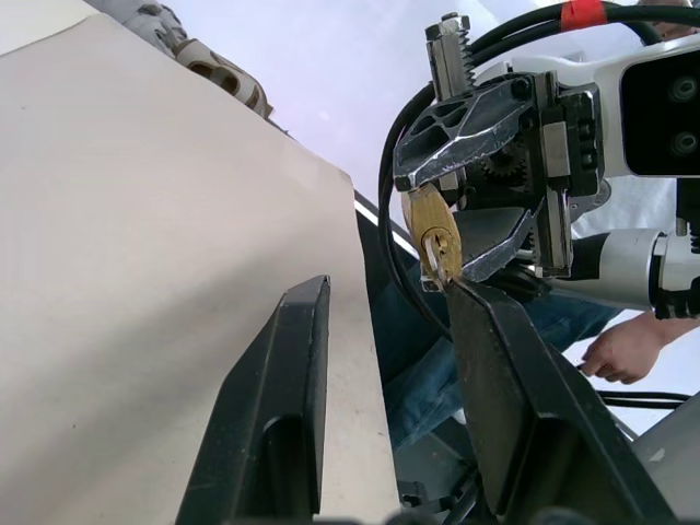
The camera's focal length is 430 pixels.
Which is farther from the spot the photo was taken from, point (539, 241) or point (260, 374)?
point (539, 241)
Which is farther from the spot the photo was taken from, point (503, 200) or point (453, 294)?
point (503, 200)
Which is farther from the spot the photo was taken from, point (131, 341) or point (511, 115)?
point (131, 341)
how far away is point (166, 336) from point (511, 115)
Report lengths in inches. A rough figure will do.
8
